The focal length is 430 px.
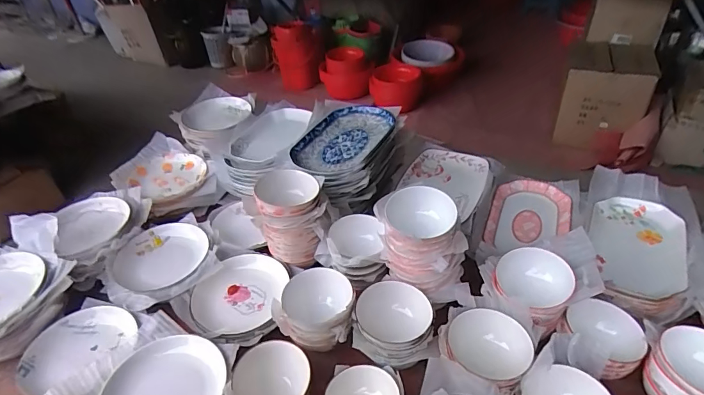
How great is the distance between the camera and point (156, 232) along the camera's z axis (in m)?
1.00

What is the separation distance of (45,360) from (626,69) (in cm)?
222.2

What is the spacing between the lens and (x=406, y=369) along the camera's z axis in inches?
29.21

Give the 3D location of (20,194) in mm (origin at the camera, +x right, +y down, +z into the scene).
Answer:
(-1419, -12, 1830)

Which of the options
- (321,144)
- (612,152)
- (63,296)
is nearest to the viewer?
(63,296)

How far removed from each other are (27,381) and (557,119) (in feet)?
7.17

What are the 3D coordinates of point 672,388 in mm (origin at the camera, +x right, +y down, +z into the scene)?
(467, 279, 623)

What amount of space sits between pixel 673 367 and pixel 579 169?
1.56 meters

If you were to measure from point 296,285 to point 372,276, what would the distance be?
16.5 cm

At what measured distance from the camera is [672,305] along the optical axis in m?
0.76

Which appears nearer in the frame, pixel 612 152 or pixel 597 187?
pixel 597 187

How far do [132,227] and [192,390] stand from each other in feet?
1.43

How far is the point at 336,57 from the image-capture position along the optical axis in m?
2.84

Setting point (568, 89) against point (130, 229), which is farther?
point (568, 89)

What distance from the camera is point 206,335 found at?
789 millimetres

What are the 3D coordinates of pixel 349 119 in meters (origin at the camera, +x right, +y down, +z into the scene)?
(-0.006, -0.217, 1.183)

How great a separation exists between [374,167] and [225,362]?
53.4 cm

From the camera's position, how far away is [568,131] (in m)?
2.08

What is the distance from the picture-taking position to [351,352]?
788 millimetres

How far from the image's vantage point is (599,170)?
1024mm

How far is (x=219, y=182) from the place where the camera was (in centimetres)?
116.5

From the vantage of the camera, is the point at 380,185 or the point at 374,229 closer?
the point at 374,229

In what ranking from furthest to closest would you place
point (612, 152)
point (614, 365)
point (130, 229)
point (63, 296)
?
point (612, 152), point (130, 229), point (63, 296), point (614, 365)
